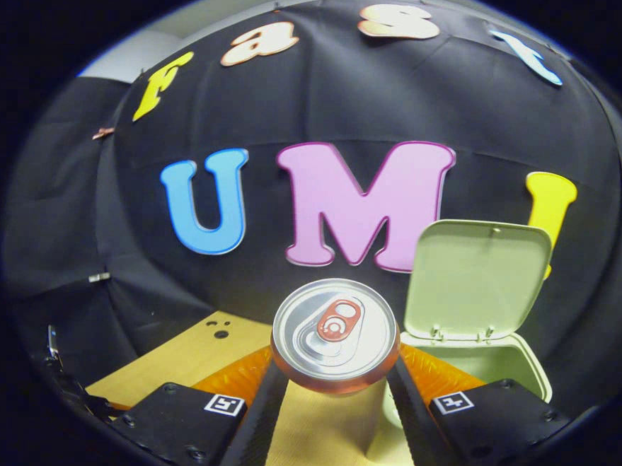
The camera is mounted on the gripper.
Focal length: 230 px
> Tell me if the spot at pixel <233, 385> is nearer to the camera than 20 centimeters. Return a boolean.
true
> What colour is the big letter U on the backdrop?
Blue
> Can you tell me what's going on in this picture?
A gripper holds a drink can near an open pale green bin, in front of a black cloth backdrop decorated with big colourful letters.
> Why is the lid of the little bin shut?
It isn't shut; the bin's lid is standing open.
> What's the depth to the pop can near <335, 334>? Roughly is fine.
8 centimeters
